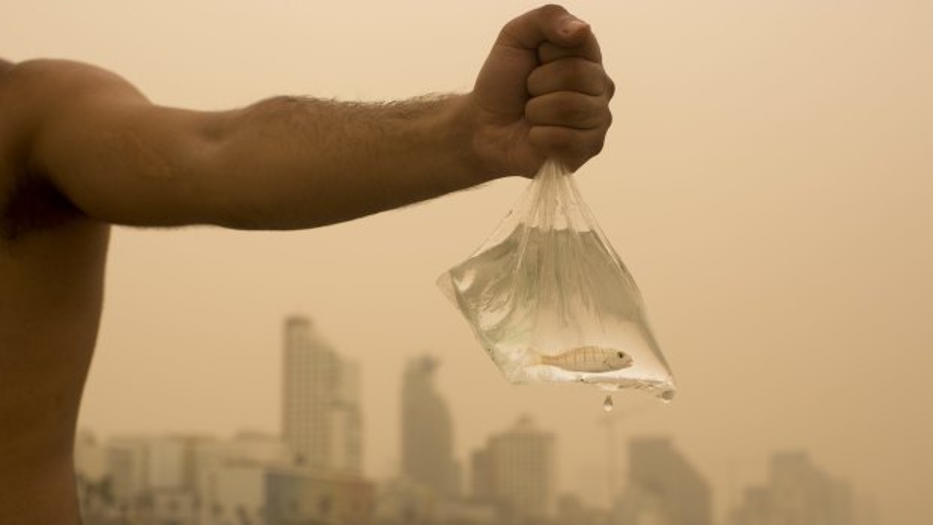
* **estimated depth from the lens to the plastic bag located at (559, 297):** 1.19 m
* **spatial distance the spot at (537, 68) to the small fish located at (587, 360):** 0.19 m
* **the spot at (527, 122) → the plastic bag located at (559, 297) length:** 0.12 m
